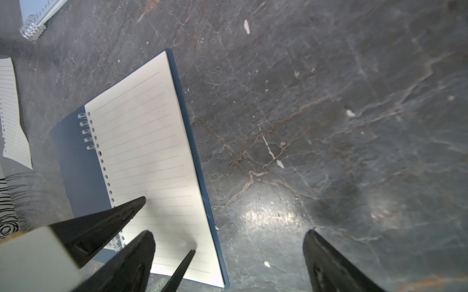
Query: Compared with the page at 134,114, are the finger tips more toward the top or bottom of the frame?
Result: bottom
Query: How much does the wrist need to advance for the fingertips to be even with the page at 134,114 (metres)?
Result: 0.106
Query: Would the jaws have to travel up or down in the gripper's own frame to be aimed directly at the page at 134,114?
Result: up
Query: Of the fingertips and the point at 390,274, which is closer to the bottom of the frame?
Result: the point at 390,274
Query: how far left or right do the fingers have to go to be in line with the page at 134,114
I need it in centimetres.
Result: left 10.2
